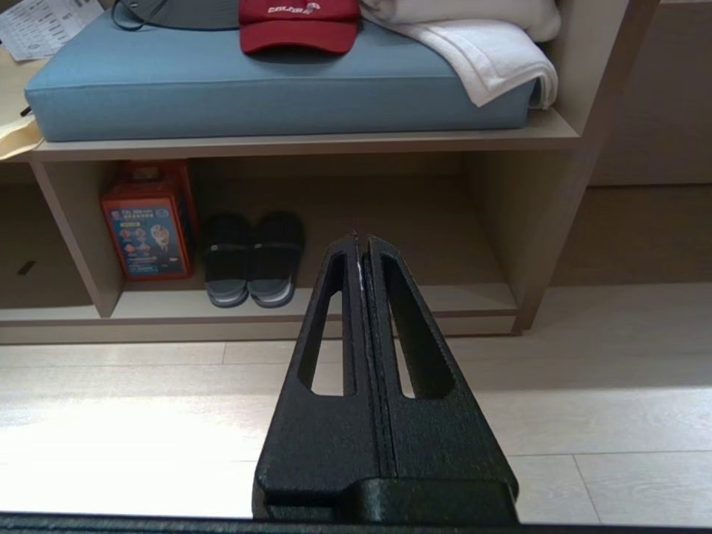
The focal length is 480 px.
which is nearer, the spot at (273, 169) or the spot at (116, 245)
the spot at (116, 245)
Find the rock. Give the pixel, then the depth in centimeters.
not in this picture
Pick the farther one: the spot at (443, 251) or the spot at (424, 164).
the spot at (424, 164)
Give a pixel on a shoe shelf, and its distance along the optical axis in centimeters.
(476, 298), 96.5 cm
